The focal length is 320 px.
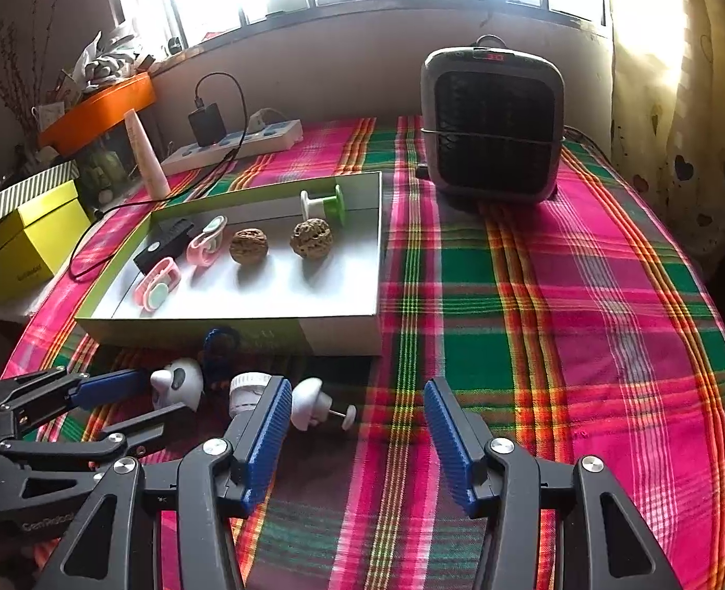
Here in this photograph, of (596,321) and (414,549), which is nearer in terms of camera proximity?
(414,549)

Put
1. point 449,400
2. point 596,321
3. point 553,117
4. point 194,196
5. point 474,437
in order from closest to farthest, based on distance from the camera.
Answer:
point 474,437
point 449,400
point 596,321
point 553,117
point 194,196

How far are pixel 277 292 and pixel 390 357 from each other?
93 millimetres

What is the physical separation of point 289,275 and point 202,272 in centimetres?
8.3

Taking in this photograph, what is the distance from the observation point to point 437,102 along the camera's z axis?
211 millimetres

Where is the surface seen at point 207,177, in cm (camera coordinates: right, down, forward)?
(-22.4, -17.2, 40.7)

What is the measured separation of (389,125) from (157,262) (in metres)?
0.38

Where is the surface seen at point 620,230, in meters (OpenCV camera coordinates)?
(0.238, -0.061, 0.220)

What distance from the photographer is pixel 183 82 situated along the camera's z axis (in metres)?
0.47

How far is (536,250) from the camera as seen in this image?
8.37 inches

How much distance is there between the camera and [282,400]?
0.10m

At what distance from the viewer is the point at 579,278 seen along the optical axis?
19.0 centimetres

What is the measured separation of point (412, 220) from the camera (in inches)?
9.95

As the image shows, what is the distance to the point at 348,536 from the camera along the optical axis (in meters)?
0.11

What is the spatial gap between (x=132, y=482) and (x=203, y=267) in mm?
219

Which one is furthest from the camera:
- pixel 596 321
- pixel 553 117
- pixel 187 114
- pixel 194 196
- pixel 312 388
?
pixel 187 114

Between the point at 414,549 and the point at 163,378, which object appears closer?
the point at 414,549

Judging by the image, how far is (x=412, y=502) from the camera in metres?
0.12

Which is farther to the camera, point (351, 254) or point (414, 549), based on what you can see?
point (351, 254)

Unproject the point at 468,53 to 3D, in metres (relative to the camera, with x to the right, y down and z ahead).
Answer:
(0.080, -0.180, 0.180)

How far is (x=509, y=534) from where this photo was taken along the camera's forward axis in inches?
1.77

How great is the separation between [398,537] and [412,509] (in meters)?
0.01

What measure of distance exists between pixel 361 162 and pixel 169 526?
374mm
